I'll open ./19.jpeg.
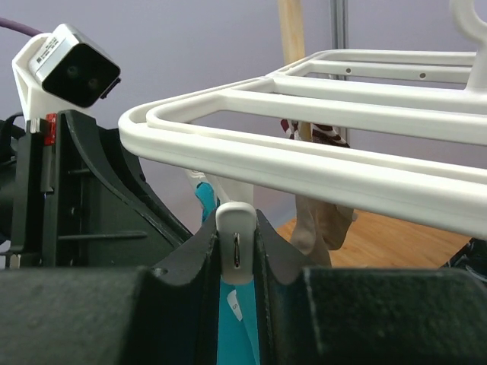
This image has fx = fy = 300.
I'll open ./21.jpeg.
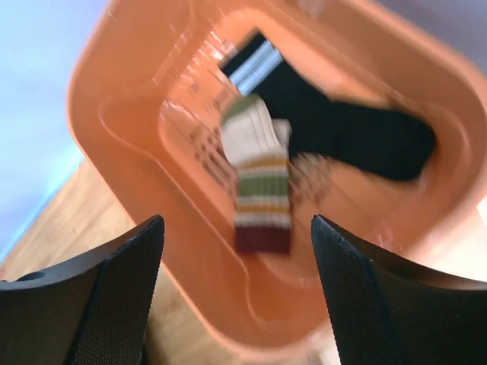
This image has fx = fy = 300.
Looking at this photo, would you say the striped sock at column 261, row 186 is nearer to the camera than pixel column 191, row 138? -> yes
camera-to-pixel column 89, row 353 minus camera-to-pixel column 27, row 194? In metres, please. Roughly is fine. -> -0.51
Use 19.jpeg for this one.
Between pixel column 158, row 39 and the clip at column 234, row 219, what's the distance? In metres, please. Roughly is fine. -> 0.53
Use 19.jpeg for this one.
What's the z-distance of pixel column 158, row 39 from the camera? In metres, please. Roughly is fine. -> 0.55
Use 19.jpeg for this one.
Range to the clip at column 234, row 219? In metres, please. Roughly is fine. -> 0.12
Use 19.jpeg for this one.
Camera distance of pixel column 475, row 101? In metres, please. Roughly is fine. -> 0.18
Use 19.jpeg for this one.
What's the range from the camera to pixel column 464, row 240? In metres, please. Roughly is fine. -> 0.64
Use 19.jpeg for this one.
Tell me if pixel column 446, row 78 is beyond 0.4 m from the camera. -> no
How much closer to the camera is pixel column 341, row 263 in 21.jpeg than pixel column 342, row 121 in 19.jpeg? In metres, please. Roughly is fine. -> 0.07
